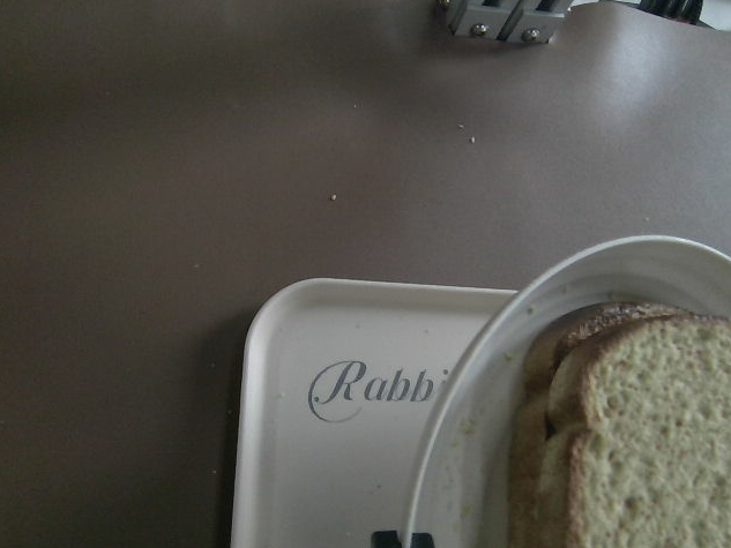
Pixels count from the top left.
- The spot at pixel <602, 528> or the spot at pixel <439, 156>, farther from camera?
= spot at pixel <439, 156>
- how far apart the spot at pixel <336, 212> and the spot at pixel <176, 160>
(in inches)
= 3.3
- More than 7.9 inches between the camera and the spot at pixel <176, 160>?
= yes
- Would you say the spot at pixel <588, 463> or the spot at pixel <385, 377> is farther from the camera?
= spot at pixel <385, 377>
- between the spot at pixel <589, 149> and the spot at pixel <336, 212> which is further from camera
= spot at pixel <589, 149>
